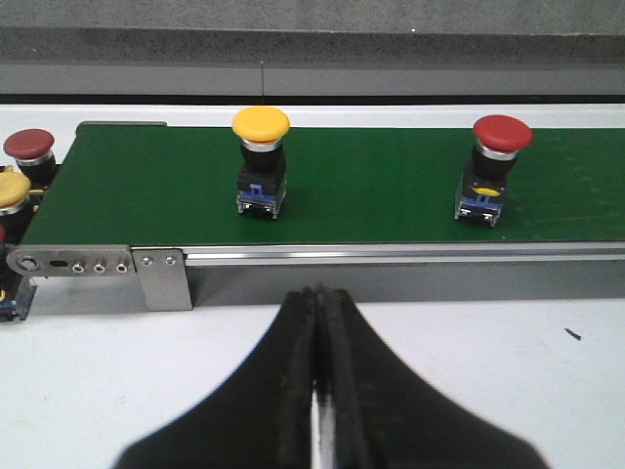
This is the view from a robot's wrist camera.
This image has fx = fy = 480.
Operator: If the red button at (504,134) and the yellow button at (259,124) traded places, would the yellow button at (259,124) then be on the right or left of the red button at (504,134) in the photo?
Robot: Right
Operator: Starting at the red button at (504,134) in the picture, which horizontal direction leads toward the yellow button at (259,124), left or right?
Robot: Left
